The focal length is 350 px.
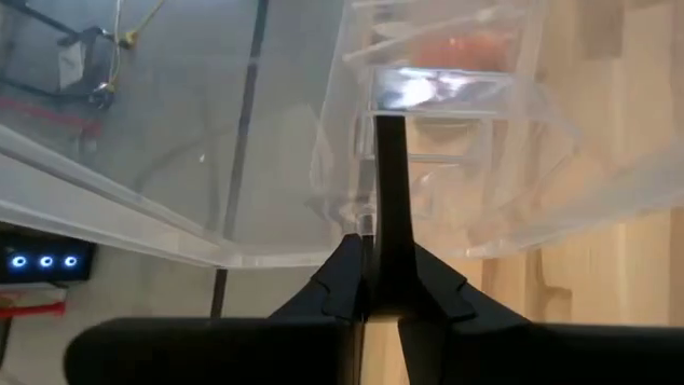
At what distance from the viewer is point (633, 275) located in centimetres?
32.9

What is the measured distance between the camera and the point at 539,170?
0.219 metres

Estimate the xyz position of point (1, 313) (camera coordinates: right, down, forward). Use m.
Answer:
(-2.422, 0.861, 2.470)

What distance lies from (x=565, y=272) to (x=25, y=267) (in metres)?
2.733

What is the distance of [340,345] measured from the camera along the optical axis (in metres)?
0.035

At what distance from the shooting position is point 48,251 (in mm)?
2176

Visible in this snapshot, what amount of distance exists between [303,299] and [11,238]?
2.815 meters

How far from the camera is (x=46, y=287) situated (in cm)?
241.9

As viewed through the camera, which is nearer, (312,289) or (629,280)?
(312,289)

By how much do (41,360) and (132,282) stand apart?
3.565 ft

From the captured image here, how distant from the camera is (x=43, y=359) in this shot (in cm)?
237.8

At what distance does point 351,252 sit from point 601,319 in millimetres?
366

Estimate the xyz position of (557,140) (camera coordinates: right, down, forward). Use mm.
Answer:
(138, -33, 221)

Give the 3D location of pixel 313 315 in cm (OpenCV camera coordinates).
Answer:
(-0.5, 2.2, 6.1)

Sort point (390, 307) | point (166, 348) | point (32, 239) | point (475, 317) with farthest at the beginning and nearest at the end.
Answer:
point (32, 239), point (390, 307), point (475, 317), point (166, 348)

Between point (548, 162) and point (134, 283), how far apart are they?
2339mm

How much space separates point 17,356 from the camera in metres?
2.556

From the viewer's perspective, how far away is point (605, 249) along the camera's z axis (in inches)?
13.52

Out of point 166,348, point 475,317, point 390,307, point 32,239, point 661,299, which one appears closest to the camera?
point 166,348

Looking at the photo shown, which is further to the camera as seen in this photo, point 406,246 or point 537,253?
point 537,253

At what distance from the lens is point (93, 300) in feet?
7.308

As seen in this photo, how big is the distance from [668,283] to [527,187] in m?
0.226

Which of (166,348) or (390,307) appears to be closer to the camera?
(166,348)
